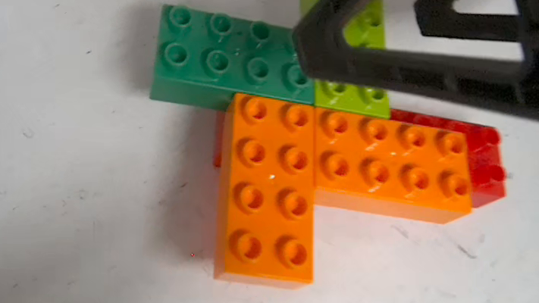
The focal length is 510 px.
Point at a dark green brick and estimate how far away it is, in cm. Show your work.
Position in the image: (217, 57)
Endpoints: (232, 98), (244, 19)
Span in pixels = sqrt((244 - 232)^2 + (98 - 19)^2) = 80 px
Actual span ≈ 3.3 cm
Distance from the camera = focal length * actual span / span in pixels = 510 * 3.3 / 80 = 21.0 cm
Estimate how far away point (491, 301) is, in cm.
22.3
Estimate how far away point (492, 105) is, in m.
0.112
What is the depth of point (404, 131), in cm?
20.0
